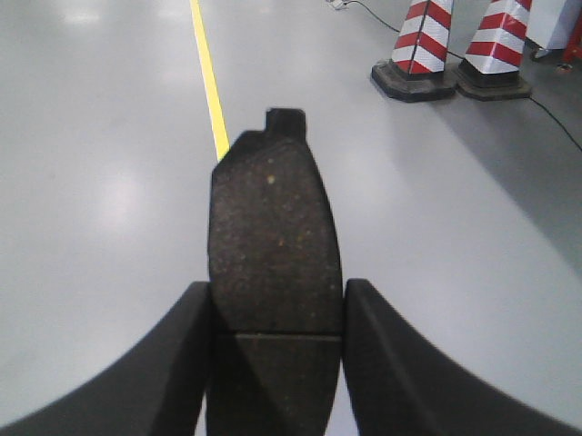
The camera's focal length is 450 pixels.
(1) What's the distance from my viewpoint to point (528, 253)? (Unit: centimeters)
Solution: 145.4 cm.
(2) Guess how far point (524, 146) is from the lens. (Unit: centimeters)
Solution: 191.9 cm.
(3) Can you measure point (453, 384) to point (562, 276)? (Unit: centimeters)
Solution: 156.8 cm.
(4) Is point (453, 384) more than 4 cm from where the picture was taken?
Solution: Yep.
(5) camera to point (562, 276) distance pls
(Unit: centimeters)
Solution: 139.1 cm.
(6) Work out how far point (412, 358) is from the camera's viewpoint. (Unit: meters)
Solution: 0.092 m.
